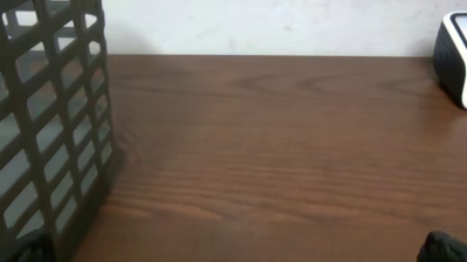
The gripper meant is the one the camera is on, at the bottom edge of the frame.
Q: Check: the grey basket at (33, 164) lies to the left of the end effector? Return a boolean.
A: true
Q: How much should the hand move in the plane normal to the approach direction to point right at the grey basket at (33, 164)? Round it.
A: left by 12 centimetres and down by 5 centimetres
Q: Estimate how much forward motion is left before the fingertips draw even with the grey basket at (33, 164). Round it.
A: 11 centimetres
